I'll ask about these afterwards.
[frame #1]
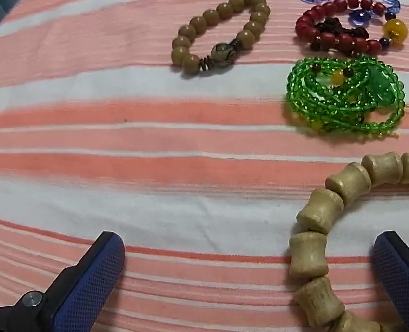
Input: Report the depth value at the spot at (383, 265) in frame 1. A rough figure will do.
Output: 89 mm.
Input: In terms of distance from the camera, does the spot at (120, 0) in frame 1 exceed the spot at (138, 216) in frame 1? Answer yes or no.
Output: Yes.
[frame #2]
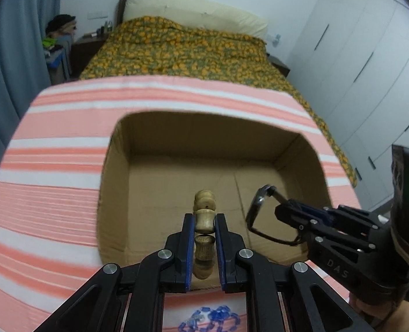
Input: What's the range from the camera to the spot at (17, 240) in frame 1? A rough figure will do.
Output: 134 mm.
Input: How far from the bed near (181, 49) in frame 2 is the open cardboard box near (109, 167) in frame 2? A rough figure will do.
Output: 1553 mm.
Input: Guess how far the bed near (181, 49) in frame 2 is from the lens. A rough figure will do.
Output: 1326 mm.
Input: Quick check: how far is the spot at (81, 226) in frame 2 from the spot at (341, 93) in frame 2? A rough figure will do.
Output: 2336 mm.
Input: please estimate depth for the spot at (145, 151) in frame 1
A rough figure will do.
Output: 144 mm.
